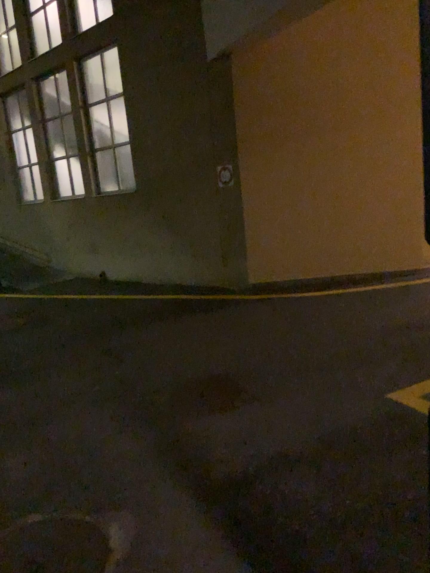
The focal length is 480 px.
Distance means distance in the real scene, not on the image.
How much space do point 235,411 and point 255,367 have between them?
95 centimetres

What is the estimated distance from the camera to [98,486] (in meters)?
2.64

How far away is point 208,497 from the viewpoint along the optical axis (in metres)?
2.45

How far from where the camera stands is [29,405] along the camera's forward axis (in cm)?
401

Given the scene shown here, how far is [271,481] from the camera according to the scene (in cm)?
253

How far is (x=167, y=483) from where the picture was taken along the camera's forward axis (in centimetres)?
261

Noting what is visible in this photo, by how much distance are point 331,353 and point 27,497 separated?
2.86 metres

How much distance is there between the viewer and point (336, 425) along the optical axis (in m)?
3.07

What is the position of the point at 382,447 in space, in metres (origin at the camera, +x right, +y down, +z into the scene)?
(0.98, 0.97, 2.74)

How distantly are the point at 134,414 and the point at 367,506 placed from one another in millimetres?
1868

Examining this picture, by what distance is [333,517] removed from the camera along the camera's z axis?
2.20 m

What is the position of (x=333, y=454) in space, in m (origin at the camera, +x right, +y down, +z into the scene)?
(0.69, 1.00, 2.73)

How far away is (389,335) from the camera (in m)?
4.77

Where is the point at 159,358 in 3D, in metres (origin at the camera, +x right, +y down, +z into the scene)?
(-0.57, 0.80, 4.90)

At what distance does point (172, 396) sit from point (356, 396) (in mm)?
1427

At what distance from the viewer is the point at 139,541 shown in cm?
215

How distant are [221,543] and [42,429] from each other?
1883mm
